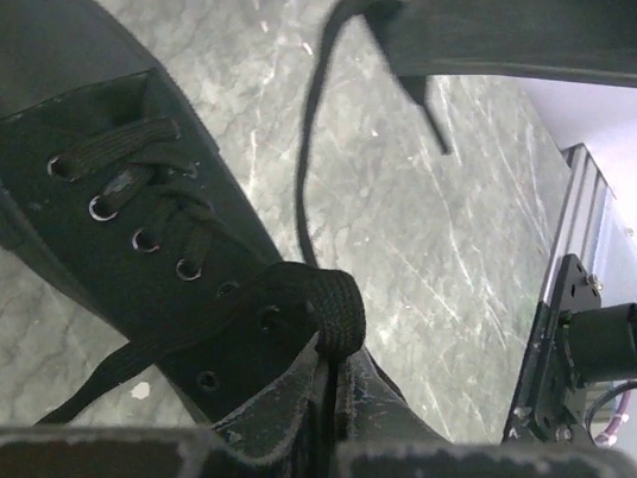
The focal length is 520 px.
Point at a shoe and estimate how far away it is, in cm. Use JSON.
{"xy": [93, 177], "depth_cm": 16.2}
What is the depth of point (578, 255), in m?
0.54
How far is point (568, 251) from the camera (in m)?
0.52
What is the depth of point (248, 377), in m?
0.18
